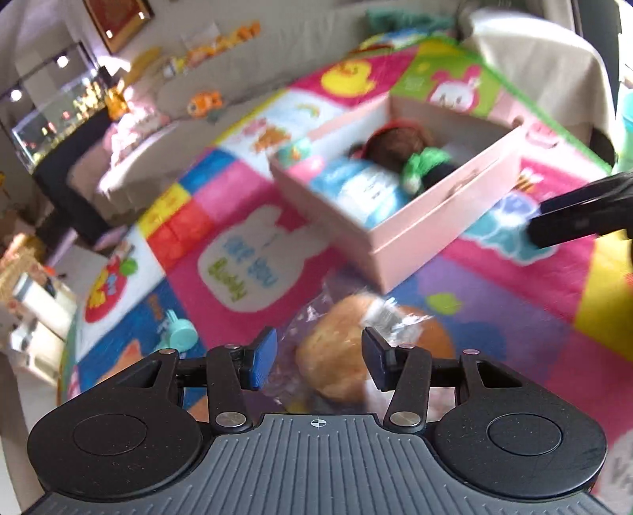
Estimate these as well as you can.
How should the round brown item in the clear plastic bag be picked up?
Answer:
Grip it gently so that it isn't squashed and the plastic doesn't tear.
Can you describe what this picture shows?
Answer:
A black robotic gripper is in front of a brightly patterned mat holding an open pink box of items and a clear plastic bag with something round and brown inside, with a sofa in the background.
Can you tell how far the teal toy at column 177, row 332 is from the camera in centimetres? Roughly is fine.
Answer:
24
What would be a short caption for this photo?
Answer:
Gripper over a colourful play mat
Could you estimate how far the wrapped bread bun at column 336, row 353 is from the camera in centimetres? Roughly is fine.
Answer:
17
